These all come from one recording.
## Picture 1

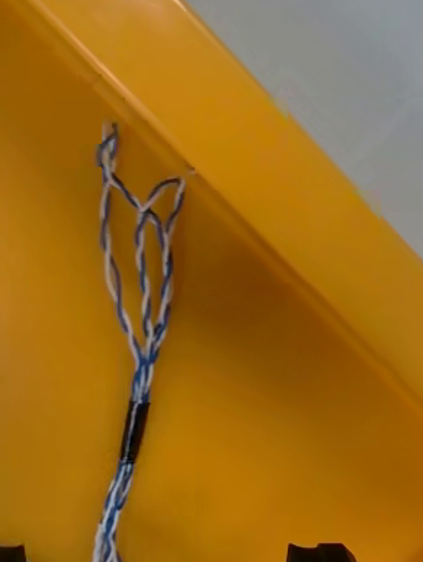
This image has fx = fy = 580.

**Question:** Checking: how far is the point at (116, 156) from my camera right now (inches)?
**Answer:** 5.8

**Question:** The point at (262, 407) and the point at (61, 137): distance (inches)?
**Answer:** 3.7

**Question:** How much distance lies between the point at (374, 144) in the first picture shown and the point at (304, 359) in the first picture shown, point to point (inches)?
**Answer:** 2.5

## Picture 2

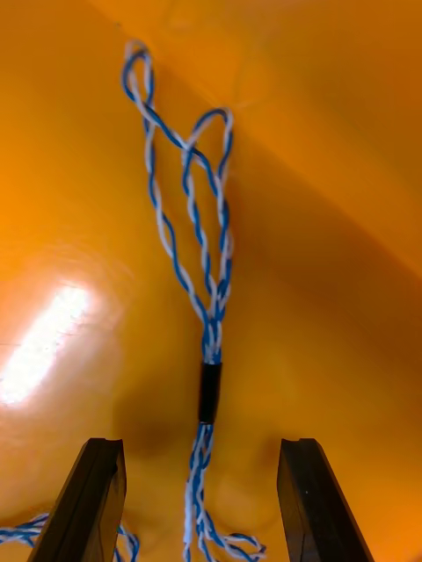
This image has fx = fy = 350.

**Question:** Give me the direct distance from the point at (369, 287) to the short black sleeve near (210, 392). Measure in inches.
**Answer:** 2.1

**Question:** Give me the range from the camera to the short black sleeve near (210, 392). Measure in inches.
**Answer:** 3.9

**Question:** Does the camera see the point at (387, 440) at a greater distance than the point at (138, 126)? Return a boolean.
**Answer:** true

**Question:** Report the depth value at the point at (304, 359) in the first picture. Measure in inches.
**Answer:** 6.6

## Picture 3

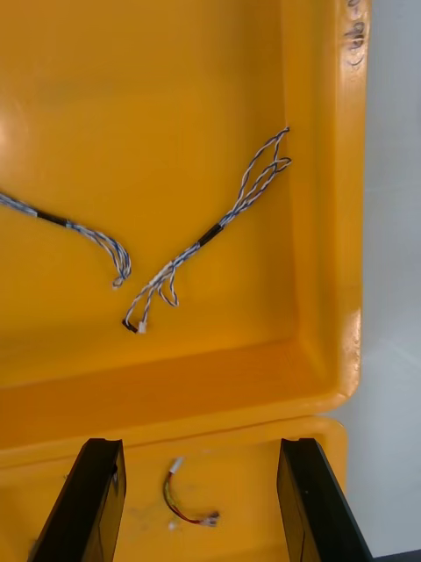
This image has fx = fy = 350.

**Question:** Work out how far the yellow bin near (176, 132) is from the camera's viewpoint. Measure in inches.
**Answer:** 8.8

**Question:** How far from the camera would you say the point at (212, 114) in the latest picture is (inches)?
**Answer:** 8.7

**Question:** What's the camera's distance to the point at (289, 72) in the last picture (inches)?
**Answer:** 8.4

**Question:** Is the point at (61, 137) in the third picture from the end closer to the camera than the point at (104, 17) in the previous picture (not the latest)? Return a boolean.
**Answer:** false

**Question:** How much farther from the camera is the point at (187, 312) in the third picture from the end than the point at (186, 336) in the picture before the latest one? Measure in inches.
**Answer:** 2.4

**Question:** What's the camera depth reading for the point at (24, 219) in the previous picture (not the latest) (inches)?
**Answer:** 3.6

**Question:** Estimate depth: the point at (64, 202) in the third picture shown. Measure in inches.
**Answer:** 9.2

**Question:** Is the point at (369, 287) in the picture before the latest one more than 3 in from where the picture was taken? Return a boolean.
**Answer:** true

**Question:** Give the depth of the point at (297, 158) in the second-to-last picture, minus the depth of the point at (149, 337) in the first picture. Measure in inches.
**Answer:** -2.8

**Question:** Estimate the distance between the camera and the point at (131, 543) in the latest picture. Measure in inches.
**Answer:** 14.4

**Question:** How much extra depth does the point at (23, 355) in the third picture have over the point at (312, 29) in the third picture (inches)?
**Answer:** 3.8

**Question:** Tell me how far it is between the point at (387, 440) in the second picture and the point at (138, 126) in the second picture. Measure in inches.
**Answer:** 4.5

